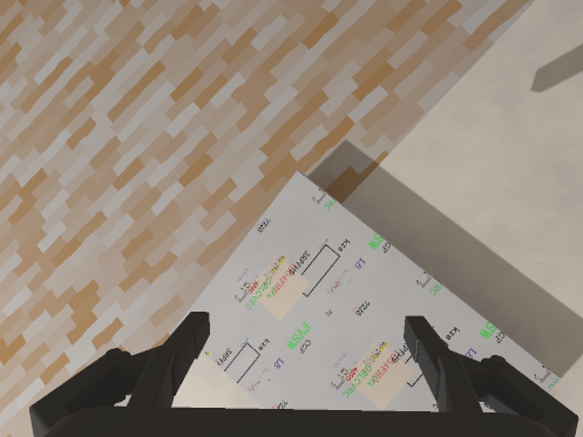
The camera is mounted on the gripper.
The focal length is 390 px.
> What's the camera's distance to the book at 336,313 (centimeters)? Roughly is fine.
Roughly 27 cm
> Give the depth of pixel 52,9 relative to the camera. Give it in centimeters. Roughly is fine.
Roughly 38 cm
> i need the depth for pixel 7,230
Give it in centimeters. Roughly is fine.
Roughly 38 cm
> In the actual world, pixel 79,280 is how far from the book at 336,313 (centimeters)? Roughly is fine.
Roughly 24 cm
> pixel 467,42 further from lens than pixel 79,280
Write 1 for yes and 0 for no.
0
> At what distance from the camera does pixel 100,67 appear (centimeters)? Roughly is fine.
Roughly 37 cm
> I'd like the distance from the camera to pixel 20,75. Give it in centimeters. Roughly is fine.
Roughly 39 cm
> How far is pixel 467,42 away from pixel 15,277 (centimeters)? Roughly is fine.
Roughly 44 cm
